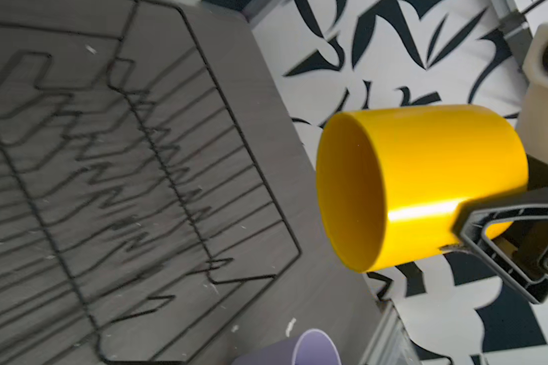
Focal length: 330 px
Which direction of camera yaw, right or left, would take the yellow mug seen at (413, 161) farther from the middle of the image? left
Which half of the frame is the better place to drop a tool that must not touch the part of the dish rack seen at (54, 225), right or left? right
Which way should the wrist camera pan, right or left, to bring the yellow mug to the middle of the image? right
